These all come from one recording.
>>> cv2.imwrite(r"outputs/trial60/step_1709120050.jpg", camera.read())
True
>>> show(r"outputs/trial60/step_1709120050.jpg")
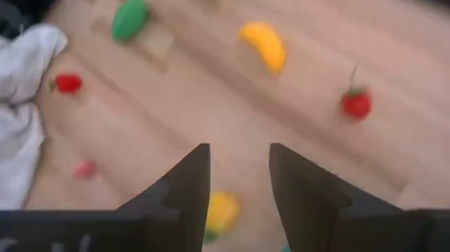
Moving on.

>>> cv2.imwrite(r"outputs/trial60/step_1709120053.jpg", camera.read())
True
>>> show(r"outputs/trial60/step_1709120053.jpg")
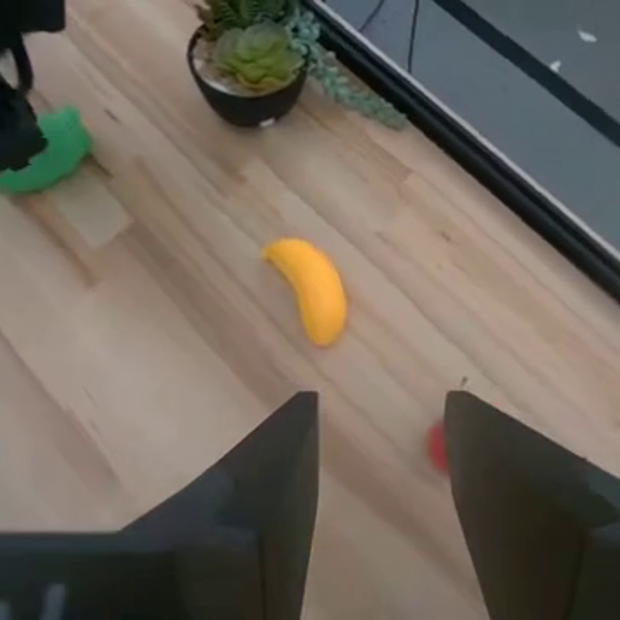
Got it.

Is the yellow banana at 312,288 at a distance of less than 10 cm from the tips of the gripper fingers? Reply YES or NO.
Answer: NO
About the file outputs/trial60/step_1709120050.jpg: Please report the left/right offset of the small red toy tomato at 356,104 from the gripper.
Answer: 17.6 cm right or so.
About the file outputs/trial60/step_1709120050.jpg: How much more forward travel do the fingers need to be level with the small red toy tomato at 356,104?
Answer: Looks like 24.0 cm.
